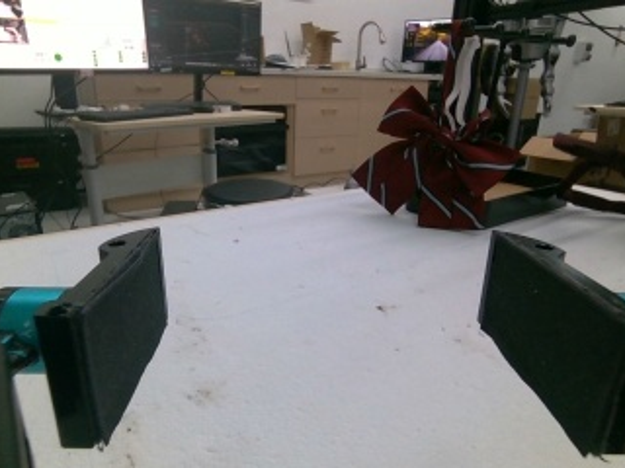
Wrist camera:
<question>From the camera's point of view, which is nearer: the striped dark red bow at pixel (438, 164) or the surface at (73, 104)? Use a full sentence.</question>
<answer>When the striped dark red bow at pixel (438, 164) and the surface at (73, 104) are compared by distance to the camera, the closer is the striped dark red bow at pixel (438, 164).</answer>
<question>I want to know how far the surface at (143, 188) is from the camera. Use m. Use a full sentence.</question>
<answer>The distance between the camera and the surface at (143, 188) comes out to 1.83m.</answer>
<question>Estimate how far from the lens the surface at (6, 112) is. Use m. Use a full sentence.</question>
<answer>The camera is separated from the surface at (6, 112) by 2.11m.</answer>
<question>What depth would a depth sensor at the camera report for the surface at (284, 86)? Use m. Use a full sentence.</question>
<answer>The estimated depth of the surface at (284, 86) from the camera is 2.25m.</answer>
